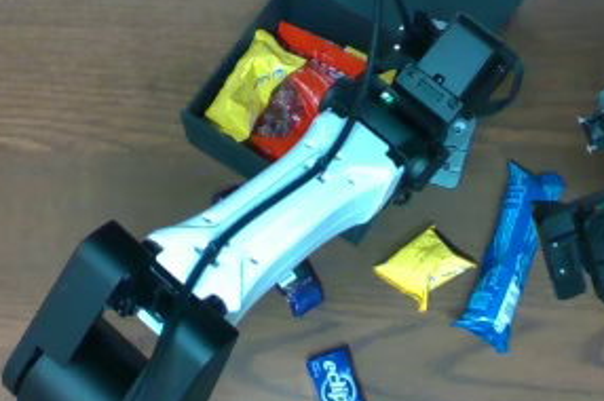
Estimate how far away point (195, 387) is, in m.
0.479
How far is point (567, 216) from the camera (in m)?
0.595
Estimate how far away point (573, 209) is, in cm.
59.3
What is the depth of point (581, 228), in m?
0.584
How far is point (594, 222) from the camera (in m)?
0.576
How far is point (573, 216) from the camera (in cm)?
59.6
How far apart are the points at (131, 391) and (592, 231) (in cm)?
28.6
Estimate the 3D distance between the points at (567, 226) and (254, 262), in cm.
20.6
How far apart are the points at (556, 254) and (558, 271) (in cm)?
1.2
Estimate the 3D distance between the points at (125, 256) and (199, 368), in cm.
7.0
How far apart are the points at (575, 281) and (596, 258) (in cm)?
3.9
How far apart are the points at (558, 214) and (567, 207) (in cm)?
0.6
